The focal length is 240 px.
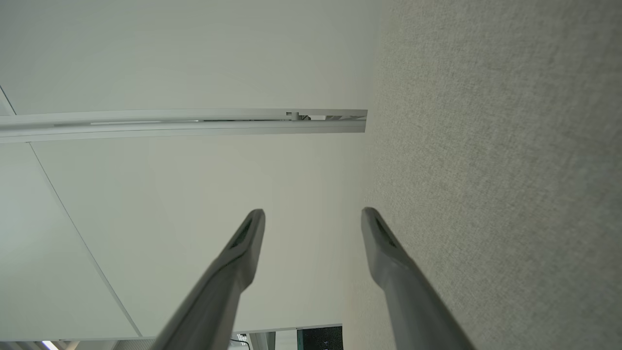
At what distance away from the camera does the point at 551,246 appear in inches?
4.13

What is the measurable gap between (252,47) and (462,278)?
0.609m

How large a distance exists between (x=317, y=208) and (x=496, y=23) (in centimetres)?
65.6

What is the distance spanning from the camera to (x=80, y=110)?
1.931ft

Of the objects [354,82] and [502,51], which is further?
[354,82]

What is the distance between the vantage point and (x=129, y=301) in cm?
86.8

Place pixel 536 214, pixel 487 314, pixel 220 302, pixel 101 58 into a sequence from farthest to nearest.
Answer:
pixel 101 58
pixel 487 314
pixel 536 214
pixel 220 302

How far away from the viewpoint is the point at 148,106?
597 millimetres

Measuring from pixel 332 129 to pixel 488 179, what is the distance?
0.559m

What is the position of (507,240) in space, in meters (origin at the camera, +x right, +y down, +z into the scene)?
(0.106, 0.025, 0.126)

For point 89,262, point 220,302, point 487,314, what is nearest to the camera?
point 220,302

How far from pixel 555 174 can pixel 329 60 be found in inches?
22.97

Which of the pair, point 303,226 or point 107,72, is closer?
point 107,72

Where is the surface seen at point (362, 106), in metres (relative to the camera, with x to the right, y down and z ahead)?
(0.145, -0.245, 0.672)

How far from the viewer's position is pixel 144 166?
65.4 cm

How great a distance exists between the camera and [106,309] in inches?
34.32

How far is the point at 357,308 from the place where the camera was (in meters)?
0.412

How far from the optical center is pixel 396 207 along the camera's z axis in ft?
0.814

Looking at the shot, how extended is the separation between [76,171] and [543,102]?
3.039ft

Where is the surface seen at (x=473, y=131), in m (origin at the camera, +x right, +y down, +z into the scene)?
(0.101, -0.039, 0.147)

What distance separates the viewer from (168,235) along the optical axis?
0.756 m

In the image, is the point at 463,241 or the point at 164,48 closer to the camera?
the point at 463,241

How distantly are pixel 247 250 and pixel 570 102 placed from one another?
0.144 m
